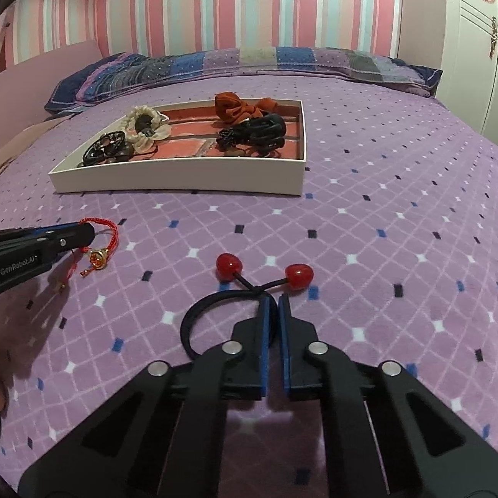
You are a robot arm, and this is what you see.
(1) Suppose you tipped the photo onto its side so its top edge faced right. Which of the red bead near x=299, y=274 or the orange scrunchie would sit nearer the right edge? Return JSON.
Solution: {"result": "the orange scrunchie"}
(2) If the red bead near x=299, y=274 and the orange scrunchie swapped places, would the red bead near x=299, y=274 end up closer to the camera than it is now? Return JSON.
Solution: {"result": "no"}
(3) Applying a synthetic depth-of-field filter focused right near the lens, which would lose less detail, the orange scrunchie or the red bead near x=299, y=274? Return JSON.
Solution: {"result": "the red bead"}
